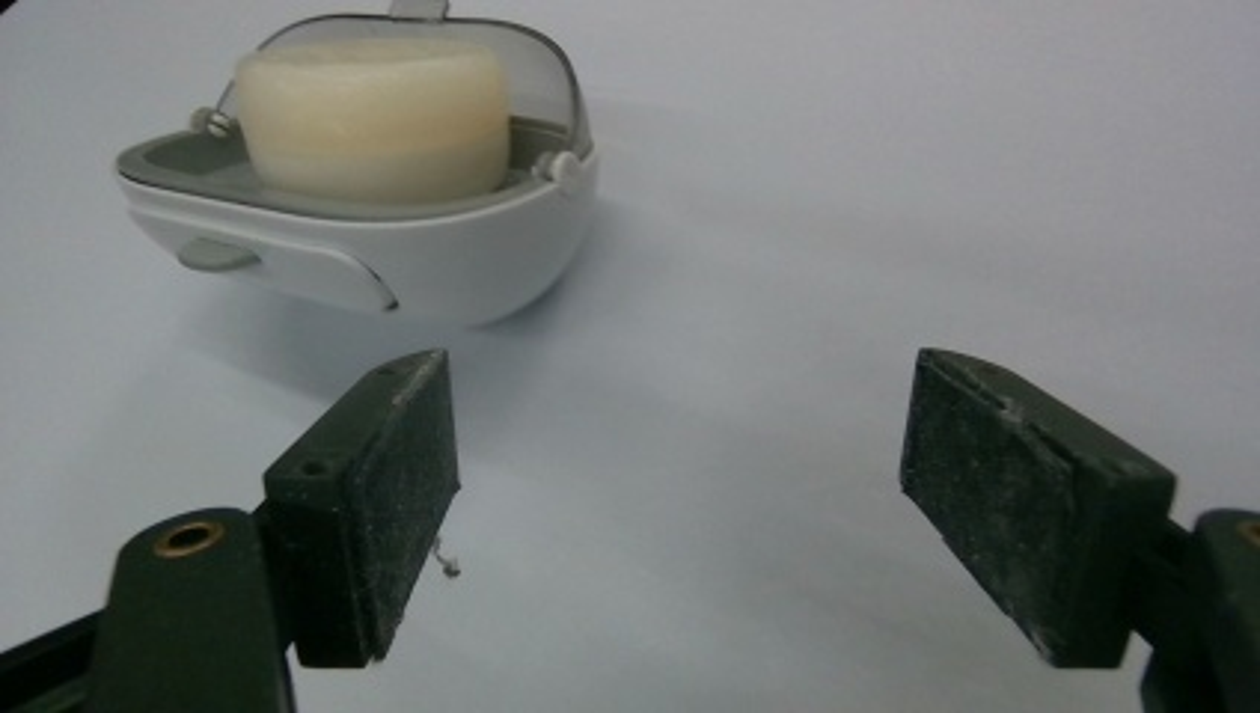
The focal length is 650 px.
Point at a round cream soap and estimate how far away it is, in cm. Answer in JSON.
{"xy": [372, 114], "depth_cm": 14.7}
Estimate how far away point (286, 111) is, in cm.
14.7
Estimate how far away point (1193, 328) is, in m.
0.146
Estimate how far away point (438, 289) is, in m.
0.149
